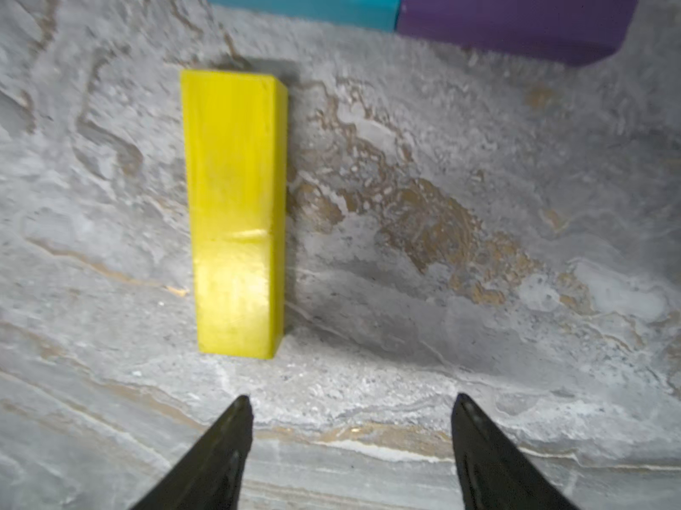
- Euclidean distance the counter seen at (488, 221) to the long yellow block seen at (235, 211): 90 mm.
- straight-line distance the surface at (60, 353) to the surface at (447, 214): 178 mm.
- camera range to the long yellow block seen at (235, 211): 96 mm.
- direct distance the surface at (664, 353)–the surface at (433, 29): 146 mm.
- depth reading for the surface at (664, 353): 109 mm.
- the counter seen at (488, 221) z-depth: 103 mm.
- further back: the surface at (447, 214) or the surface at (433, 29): The surface at (447, 214).
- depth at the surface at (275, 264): 102 mm.
